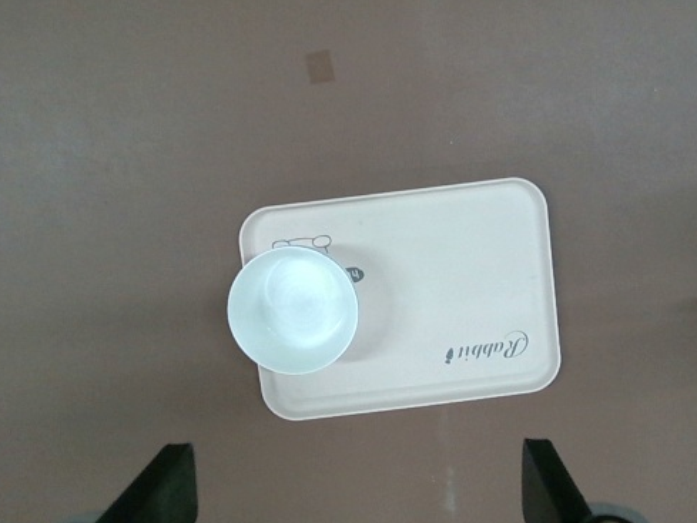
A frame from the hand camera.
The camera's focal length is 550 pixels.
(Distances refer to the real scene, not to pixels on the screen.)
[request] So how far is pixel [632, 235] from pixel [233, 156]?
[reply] 16.0 in.
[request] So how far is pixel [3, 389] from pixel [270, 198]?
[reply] 13.4 in.
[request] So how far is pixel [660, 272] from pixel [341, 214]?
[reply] 13.0 in.
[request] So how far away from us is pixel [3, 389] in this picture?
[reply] 23.6 in.
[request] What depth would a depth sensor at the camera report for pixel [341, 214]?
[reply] 21.6 in.
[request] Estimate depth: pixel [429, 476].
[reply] 22.9 in.
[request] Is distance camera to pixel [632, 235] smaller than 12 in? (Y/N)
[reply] N.
